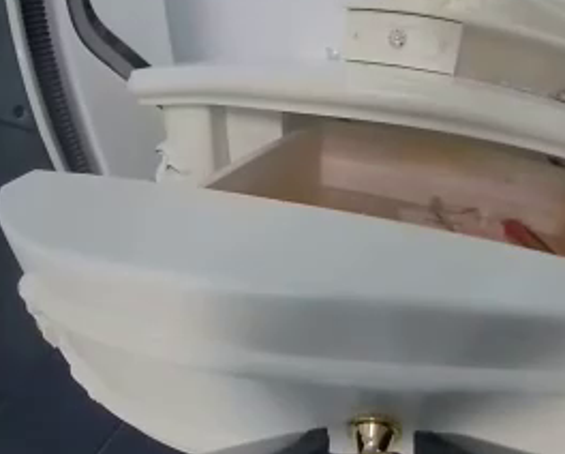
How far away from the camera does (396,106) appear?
212 millimetres

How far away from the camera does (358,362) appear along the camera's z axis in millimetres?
84

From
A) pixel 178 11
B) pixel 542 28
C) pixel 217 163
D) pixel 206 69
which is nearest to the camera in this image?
pixel 206 69

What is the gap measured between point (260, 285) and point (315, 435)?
0.164 ft

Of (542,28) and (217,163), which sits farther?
(542,28)

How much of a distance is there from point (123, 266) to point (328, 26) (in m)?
0.645

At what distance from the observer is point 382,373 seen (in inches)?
3.27

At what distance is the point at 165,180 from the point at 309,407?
1.042 ft

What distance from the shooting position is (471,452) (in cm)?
6.3

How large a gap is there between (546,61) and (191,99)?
513mm

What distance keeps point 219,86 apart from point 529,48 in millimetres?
454

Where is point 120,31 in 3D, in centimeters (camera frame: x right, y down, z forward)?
(-25.0, -29.1, 45.5)

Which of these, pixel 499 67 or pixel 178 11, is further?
pixel 178 11

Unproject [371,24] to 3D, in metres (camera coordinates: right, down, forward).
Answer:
(0.118, -0.309, 0.445)

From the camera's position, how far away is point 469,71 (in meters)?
0.433

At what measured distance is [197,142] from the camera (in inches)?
13.02

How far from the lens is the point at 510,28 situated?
0.357 m

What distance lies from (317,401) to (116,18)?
0.566 meters

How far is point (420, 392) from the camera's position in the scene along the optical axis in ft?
0.268

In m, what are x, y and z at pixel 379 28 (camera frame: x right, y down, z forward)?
(0.130, -0.301, 0.441)

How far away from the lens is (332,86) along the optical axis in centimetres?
22.4

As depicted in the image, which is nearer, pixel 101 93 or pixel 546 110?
pixel 546 110

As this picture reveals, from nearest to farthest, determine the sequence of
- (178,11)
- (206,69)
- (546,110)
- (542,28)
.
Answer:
(546,110), (206,69), (542,28), (178,11)
